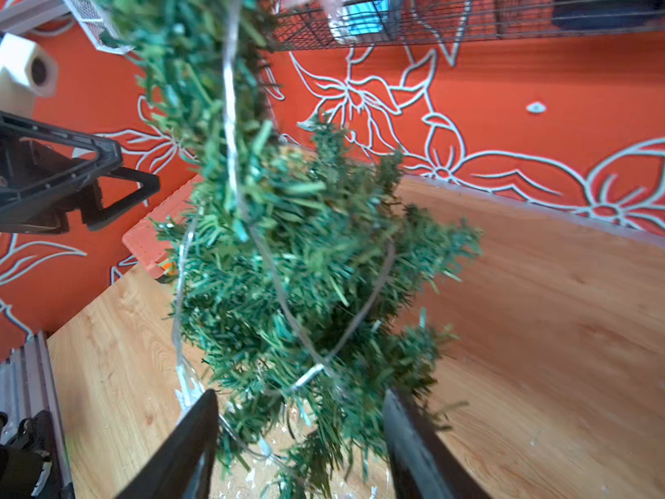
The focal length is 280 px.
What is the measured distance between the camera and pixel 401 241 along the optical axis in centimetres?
17.6

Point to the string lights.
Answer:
(229, 86)

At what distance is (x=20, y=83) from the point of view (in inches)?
7.15

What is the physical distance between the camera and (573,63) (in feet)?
1.207

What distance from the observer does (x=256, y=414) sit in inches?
5.94

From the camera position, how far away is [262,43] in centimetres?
8.1

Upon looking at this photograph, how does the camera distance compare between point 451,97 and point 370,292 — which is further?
point 451,97

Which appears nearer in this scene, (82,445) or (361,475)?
(361,475)

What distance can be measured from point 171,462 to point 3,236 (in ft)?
2.340

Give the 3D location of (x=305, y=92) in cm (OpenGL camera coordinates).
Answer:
(-6.8, 35.1, -66.0)

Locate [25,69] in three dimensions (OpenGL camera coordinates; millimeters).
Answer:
(-227, 124, -179)

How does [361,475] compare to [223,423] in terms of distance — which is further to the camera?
[361,475]

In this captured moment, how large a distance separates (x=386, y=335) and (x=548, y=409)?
0.281 metres

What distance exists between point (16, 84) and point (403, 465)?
322 mm

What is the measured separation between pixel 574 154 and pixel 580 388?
0.290 meters

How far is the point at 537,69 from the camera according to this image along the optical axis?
390 millimetres

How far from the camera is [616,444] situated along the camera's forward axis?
296 millimetres

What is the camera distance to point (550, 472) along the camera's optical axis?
291mm
